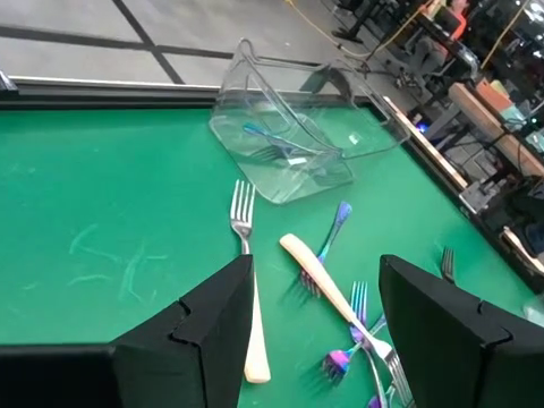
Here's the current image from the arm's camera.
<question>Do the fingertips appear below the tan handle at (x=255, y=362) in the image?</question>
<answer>no</answer>
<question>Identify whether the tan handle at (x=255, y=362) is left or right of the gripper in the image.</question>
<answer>left</answer>
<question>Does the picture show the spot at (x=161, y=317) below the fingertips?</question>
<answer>yes</answer>
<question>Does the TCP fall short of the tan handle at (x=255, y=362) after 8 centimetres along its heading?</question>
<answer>yes</answer>
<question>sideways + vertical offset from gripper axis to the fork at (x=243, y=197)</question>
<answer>left by 5.6 centimetres; down by 7.2 centimetres</answer>
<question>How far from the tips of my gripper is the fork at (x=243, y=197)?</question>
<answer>about 29.9 centimetres</answer>
